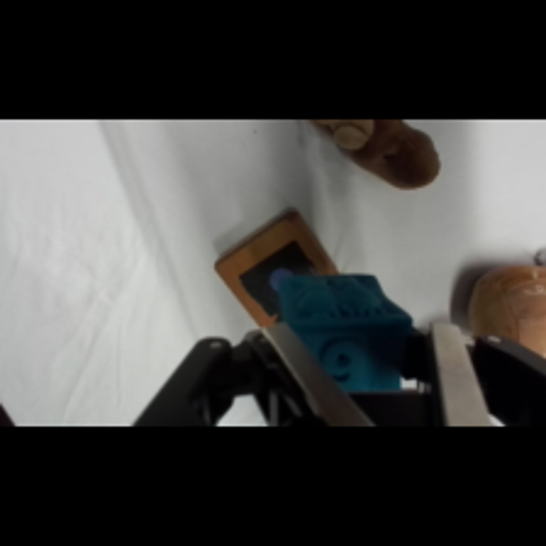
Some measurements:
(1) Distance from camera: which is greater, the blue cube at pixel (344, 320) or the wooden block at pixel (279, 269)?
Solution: wooden block
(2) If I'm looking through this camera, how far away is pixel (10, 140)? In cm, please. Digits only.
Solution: 26.6
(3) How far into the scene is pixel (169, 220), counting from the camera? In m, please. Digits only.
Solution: 0.286
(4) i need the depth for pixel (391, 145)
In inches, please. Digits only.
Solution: 8.6
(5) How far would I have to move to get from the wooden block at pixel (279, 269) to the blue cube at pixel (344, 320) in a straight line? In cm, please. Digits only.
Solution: 14.5
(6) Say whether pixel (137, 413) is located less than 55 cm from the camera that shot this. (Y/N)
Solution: Y
